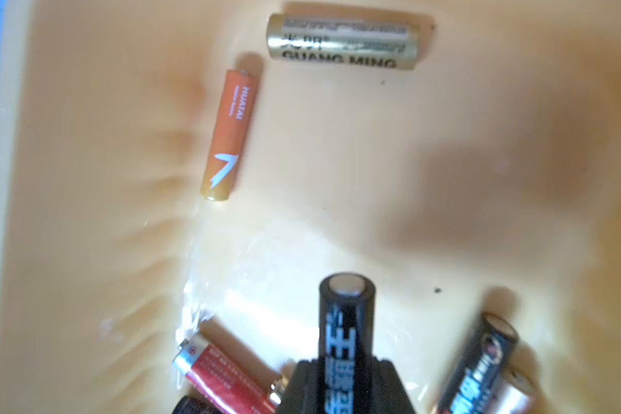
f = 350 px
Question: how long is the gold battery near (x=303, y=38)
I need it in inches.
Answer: approx. 1.9 inches

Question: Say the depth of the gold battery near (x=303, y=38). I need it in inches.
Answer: approx. 4.3 inches

